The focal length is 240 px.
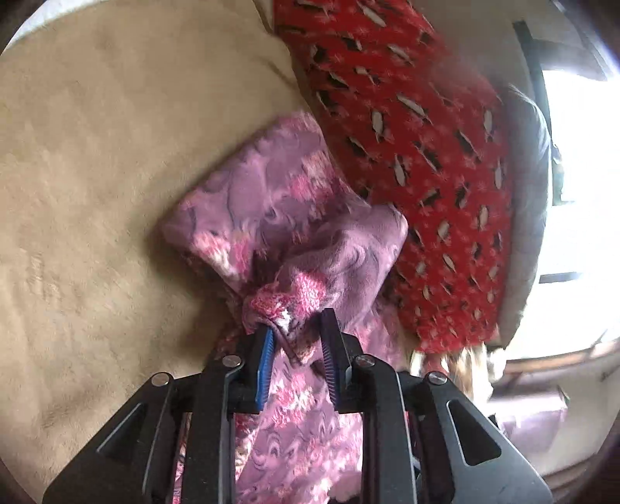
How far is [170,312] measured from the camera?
0.415 feet

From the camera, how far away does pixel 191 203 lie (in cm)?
12.0

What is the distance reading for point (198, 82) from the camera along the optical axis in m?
0.143

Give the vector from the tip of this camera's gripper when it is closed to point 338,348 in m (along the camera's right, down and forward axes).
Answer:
(0.015, 0.004, -0.041)

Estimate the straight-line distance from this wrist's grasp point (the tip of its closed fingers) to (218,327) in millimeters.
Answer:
65

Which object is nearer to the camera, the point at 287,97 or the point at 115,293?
the point at 115,293

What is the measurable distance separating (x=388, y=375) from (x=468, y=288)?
16.89 inches

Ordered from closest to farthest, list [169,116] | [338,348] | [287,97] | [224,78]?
[338,348], [169,116], [224,78], [287,97]

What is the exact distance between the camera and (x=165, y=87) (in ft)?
0.392

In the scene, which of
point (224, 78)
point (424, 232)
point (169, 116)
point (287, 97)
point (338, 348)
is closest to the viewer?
point (338, 348)

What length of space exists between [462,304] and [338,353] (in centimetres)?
47.1

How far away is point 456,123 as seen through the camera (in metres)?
0.198

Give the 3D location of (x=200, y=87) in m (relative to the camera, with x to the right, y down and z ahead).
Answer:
(-0.081, -0.132, 0.145)

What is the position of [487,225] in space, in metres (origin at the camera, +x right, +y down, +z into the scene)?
(0.272, -0.041, 0.271)

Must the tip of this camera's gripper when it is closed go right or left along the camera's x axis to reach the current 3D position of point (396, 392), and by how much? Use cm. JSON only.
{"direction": "right", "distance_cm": 2.9}

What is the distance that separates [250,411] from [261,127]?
0.715 feet

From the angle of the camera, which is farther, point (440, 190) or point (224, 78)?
point (440, 190)

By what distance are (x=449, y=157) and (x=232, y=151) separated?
0.797ft

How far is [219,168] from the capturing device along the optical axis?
0.163m

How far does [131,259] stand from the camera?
10.9 cm

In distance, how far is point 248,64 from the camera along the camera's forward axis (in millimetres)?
185

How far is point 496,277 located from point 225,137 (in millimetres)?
473

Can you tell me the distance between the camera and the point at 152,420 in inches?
1.77

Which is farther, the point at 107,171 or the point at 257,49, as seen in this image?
the point at 257,49

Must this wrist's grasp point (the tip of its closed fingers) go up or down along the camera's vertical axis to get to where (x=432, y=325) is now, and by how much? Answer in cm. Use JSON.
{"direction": "down", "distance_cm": 14.9}

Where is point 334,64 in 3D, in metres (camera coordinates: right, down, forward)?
(0.036, -0.202, 0.196)

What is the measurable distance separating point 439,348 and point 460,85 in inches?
27.11
